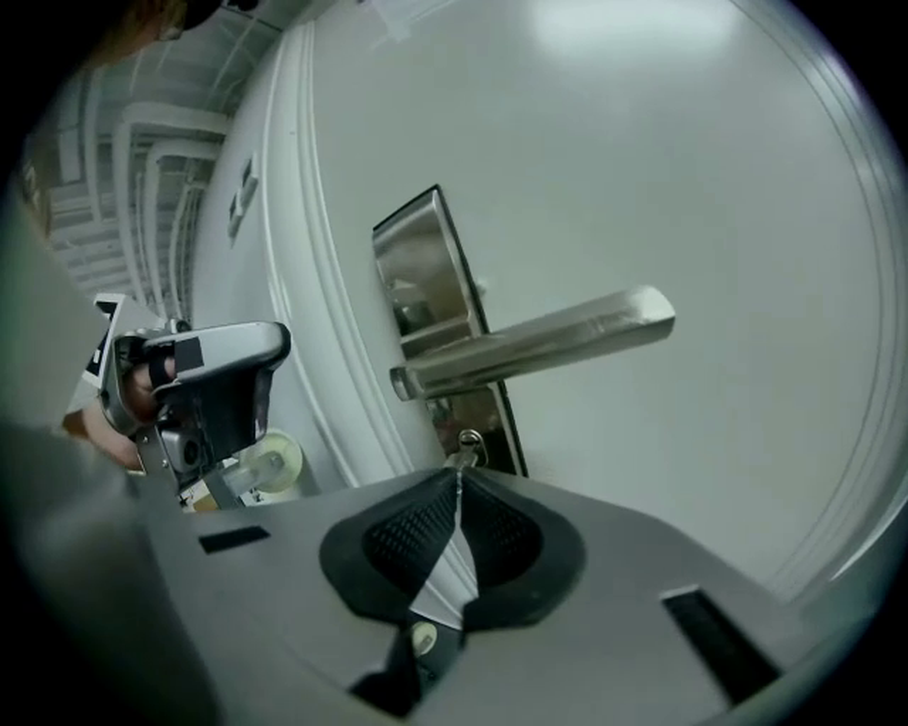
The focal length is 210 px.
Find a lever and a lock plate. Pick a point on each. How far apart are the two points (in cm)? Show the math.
Lever: at (539, 339), depth ≈ 7.2 cm
Lock plate: at (419, 268), depth ≈ 14.5 cm
Offset across the image ≈ 8.2 cm
Depth offset = 14.5 - 7.2 = 7.3 cm
Straight-line distance = √(offset across the image² + depth offset²) = √(8.2² + 7.3²) = 11.0 cm
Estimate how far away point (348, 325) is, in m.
0.205
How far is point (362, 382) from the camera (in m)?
0.216
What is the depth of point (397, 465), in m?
0.231
